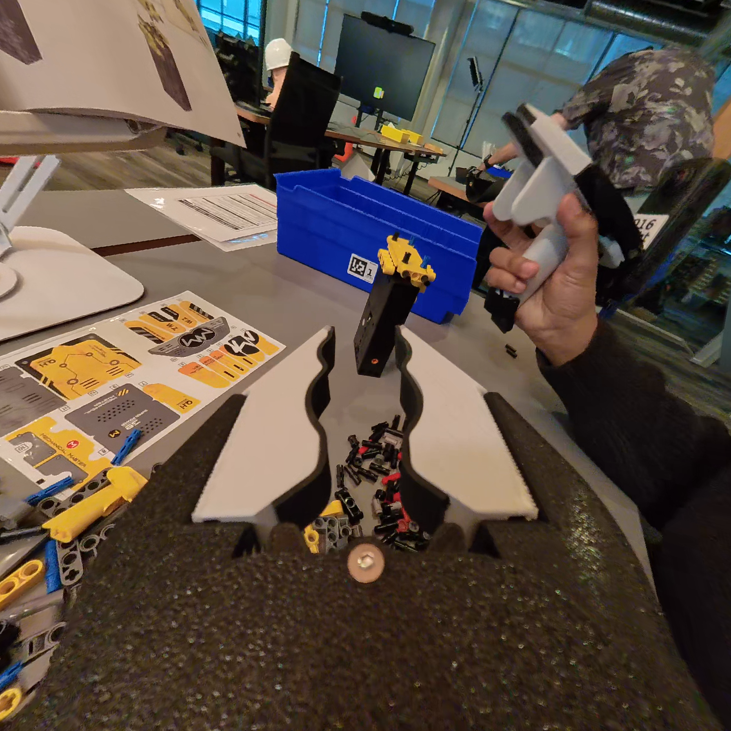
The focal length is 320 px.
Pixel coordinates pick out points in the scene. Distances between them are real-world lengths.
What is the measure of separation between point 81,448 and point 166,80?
0.849 feet

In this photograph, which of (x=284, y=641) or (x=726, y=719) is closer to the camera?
(x=284, y=641)

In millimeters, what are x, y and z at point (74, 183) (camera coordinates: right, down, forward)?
(-1857, -1162, 2026)

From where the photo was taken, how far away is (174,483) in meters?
0.069

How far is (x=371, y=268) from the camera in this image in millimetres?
431

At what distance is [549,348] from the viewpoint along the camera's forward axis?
309 millimetres

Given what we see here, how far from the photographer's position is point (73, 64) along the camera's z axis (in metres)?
0.179

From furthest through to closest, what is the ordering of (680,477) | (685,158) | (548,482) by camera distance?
(685,158) > (680,477) > (548,482)

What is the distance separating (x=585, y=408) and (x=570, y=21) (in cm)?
716.7

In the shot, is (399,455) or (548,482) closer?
(548,482)

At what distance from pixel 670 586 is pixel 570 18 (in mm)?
7076

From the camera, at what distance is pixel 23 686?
0.120m

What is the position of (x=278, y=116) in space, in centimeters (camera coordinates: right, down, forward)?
(-45.3, -130.5, 164.4)

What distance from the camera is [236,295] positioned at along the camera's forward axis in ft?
1.179

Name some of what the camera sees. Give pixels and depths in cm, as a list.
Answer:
- blue bin (358, 213): 38.9 cm
- black block (377, 331): 28.4 cm
- sticker sheet (114, 372): 23.9 cm

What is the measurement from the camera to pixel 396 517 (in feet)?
0.700

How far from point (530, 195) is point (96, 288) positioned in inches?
15.32

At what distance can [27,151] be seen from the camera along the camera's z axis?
192 mm
